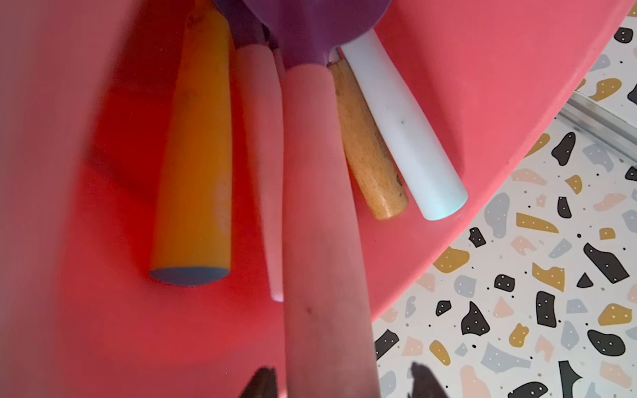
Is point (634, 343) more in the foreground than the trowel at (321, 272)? No.
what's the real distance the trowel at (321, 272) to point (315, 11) Roughly 88 millimetres.
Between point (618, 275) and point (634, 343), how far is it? Roughly 80 millimetres.
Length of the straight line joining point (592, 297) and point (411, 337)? Roughly 251 millimetres.
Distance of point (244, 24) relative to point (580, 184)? Roughly 529 millimetres.
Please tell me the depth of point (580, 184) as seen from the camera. Roughly 473 millimetres.
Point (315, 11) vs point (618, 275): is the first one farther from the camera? No.
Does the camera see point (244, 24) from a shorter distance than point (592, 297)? Yes.
